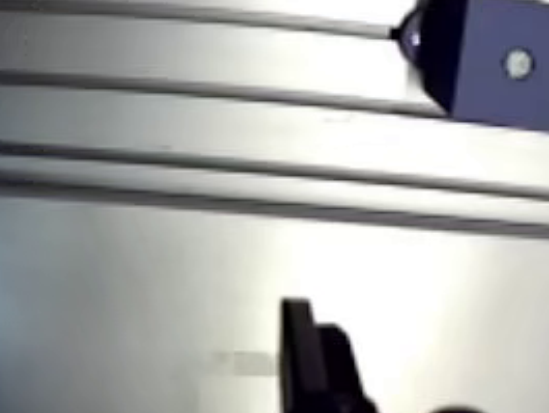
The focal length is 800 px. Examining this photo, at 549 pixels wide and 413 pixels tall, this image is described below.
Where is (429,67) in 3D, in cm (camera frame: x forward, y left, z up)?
(49.9, -10.0, 8.9)

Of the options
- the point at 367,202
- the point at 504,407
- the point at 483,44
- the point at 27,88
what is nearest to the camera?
the point at 483,44

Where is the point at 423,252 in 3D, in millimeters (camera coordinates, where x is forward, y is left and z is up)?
(556, -106, -32)

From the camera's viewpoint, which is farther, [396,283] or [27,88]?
[396,283]

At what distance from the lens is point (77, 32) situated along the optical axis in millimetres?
502

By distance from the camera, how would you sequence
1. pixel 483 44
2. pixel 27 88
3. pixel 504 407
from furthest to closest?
pixel 504 407 > pixel 27 88 > pixel 483 44

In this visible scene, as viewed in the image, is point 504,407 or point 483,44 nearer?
point 483,44

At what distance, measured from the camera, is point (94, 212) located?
1.744 ft

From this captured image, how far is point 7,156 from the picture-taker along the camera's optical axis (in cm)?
52.9

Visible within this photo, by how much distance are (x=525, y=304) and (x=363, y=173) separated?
16.2 centimetres

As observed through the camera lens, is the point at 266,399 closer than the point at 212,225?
No

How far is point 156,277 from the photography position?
550mm

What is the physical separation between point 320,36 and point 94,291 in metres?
0.24

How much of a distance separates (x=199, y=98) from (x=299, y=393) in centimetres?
40.6

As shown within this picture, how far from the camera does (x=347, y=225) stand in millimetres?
545

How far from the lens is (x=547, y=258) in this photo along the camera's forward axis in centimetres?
56.5

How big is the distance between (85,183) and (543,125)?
0.30 m

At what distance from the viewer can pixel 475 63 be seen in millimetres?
450

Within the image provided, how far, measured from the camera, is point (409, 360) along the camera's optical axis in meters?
0.59

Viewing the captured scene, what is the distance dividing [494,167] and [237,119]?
7.23 inches

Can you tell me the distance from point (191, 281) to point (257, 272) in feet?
0.15

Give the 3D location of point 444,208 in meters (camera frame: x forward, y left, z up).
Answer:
(0.559, -0.121, -0.001)

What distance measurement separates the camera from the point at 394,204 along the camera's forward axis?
556 mm
